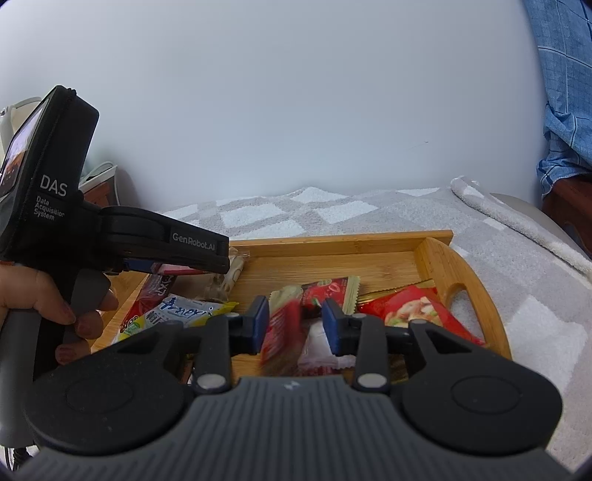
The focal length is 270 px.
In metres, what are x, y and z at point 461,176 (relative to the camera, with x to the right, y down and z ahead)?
(0.290, -0.101, 0.404)

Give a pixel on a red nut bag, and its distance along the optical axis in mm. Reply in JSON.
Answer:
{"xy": [411, 311], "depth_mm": 144}

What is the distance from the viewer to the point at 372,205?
0.401 metres

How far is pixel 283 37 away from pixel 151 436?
516mm

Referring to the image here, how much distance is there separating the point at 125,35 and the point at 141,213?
0.595 meters

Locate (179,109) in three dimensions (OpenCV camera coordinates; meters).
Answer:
(-0.231, -0.257, 0.491)

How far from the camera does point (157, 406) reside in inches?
1.75

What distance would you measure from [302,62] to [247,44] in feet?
0.347

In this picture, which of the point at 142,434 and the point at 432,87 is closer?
the point at 142,434

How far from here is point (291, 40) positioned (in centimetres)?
38.9

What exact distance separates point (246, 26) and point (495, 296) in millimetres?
535

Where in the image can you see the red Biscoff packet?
[283, 333]

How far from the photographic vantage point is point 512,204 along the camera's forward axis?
35.2 centimetres

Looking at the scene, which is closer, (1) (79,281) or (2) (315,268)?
(1) (79,281)

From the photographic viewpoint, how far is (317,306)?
0.188 m

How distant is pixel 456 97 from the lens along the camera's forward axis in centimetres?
37.7

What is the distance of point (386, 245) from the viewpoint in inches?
10.04

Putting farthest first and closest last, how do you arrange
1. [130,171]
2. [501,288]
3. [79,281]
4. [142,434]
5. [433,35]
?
[130,171] > [433,35] > [501,288] > [79,281] > [142,434]

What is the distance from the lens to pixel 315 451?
0.037 metres

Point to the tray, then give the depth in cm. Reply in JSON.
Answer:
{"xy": [370, 241], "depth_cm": 25.7}
